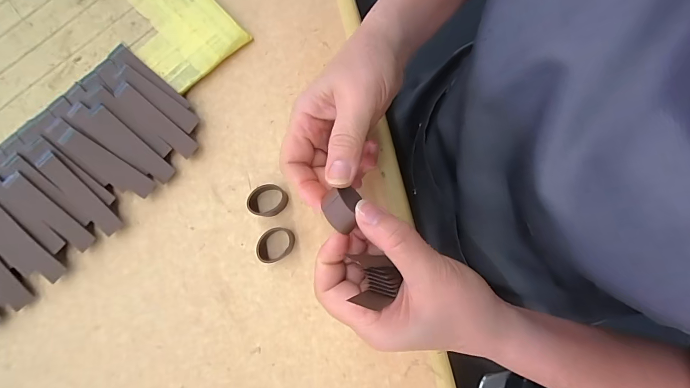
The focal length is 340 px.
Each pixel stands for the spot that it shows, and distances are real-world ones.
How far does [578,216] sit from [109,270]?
36.3cm

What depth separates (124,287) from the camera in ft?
0.948

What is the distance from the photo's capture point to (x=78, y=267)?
0.288 meters

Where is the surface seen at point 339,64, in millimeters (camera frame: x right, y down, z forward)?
(-4, -89, 234)

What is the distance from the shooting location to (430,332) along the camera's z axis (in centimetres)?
19.9

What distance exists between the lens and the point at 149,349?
0.282m

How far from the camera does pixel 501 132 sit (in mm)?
264

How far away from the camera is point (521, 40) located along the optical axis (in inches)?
8.78

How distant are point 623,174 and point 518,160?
0.240ft

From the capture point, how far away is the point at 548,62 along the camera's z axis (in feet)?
0.681

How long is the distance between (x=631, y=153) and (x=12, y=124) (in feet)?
1.549

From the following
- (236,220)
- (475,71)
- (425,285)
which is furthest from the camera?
(236,220)

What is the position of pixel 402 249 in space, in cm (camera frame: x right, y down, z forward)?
(3.2, 3.2, 19.5)

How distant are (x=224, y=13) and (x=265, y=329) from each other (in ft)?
0.961

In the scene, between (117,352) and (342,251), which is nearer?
(342,251)

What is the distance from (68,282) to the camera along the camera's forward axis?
0.937 feet

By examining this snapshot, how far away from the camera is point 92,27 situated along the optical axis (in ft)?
1.039

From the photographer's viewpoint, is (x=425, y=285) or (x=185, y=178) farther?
(x=185, y=178)

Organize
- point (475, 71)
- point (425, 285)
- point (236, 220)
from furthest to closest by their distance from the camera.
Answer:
point (236, 220) → point (475, 71) → point (425, 285)

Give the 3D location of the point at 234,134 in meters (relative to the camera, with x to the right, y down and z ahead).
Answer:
(-0.103, -0.055, 0.312)

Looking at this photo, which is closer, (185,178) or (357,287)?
(357,287)

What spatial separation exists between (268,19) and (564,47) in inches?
10.12

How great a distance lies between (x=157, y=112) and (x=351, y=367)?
0.911 feet
